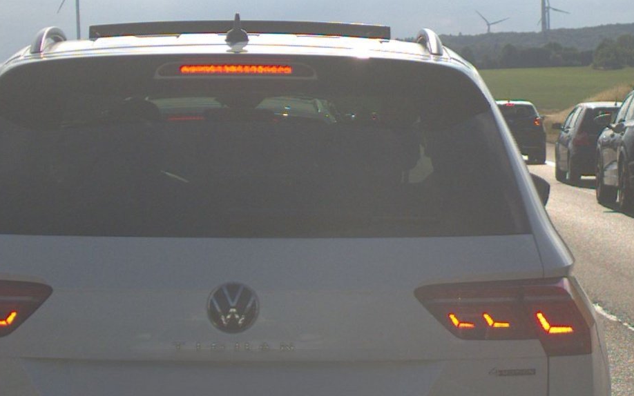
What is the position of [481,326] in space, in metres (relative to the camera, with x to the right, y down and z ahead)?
(0.36, 0.28, 5.12)

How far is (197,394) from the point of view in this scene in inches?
202

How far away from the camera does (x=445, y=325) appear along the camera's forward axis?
5.10 metres

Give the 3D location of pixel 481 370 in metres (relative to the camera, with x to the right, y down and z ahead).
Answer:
(0.35, 0.36, 5.06)

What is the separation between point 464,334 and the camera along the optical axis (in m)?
5.10

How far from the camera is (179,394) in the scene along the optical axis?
512 centimetres

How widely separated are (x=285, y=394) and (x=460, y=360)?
1.27ft

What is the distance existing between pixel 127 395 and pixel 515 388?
0.83 metres

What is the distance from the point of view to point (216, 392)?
5.15 metres

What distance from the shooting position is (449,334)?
5173 millimetres

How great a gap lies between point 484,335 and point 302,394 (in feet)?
1.36

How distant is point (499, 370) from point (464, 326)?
139mm

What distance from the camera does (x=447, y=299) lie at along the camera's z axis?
5.09 metres

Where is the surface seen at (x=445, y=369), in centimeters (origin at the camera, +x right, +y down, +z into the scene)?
(27, 36, 507)

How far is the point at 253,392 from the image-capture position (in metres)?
5.18

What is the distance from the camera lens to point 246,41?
656cm
